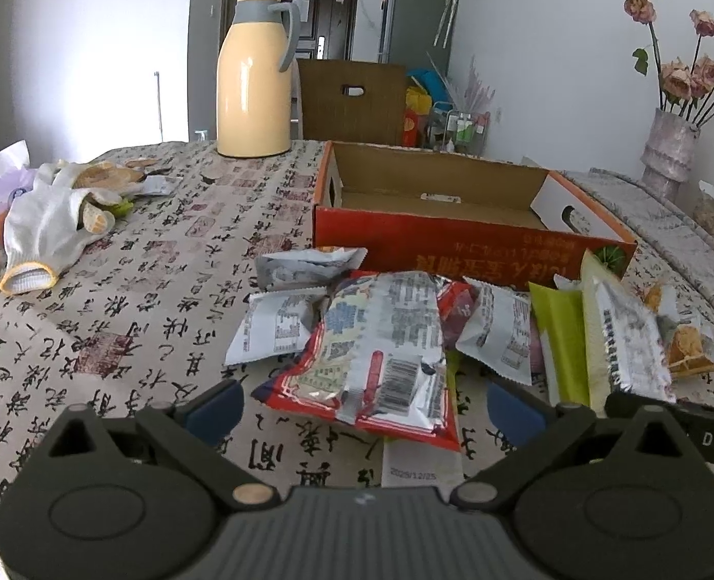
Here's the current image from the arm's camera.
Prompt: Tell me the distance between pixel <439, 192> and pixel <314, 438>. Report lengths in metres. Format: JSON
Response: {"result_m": 0.411}

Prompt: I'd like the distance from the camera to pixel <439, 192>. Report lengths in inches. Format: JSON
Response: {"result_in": 20.6}

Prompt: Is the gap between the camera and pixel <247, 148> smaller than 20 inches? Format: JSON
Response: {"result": false}

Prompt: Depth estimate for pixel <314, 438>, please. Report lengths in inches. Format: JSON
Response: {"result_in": 8.1}

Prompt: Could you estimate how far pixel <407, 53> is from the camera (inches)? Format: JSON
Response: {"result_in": 107.9}

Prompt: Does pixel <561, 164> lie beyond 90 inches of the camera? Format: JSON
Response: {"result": false}

